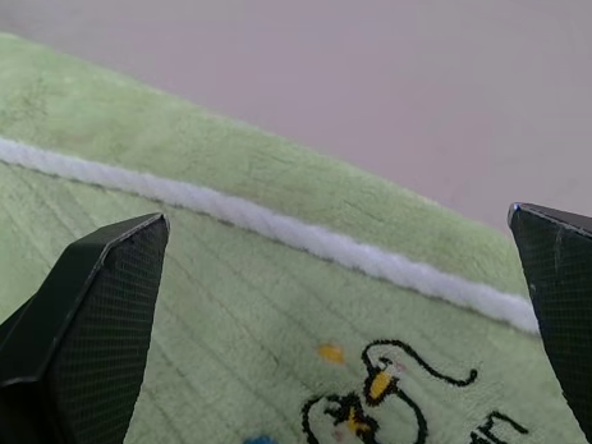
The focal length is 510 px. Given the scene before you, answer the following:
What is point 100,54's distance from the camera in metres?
0.30

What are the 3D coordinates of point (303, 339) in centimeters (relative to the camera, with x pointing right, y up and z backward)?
(0.2, -3.5, -15.4)

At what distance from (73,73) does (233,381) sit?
207 millimetres

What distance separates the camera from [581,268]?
8.0cm

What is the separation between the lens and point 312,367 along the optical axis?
14.8 centimetres

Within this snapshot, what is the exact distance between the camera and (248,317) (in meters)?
0.16

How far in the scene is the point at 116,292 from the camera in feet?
0.25

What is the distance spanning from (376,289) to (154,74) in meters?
0.19

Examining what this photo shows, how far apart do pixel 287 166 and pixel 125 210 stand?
6.7cm

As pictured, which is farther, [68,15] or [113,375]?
[68,15]

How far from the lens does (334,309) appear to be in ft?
0.53

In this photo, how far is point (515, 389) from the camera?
14.0 cm

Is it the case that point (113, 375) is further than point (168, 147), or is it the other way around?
point (168, 147)

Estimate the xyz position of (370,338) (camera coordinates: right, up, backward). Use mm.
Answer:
(22, -35, -153)

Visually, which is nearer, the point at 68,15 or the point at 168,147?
the point at 168,147

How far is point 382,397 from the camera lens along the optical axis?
140 millimetres

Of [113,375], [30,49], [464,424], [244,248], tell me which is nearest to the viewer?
[113,375]

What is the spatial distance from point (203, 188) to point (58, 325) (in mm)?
144

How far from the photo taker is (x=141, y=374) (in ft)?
0.28

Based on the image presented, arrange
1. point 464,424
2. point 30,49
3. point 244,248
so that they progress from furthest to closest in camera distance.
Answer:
point 30,49 → point 244,248 → point 464,424

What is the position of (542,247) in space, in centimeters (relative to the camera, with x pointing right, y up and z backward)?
(4.5, -0.5, -9.2)

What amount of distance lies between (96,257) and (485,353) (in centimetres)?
11.6

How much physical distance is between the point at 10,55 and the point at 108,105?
0.304 feet
